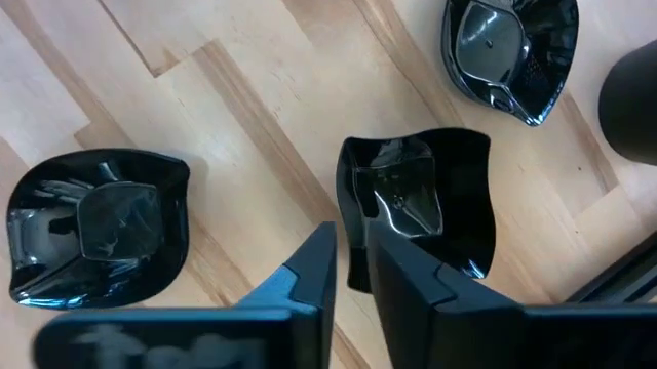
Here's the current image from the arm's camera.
[request] Is it more than 100mm from the camera to the squarish plate located at (421, 200)?
[reply] yes
[request] Point (67, 32) vs point (335, 245), which is nearer the lens? Reply in plain English.
[reply] That would be point (335, 245).
[request] Point (144, 209) and point (292, 166): which one is nearer to the camera? Reply in plain English.
[reply] Pretty sure it's point (144, 209).
[request] Quick check: how far is the squarish plate located at (421, 200) from point (520, 113)? [millimeters] Reply in plain English.
[reply] My estimate is 77mm.
[request] Not the pixel distance, the real one: how far is point (67, 32) from point (144, 209)? [millimeters] Reply in plain English.
[reply] Straight line: 109mm.
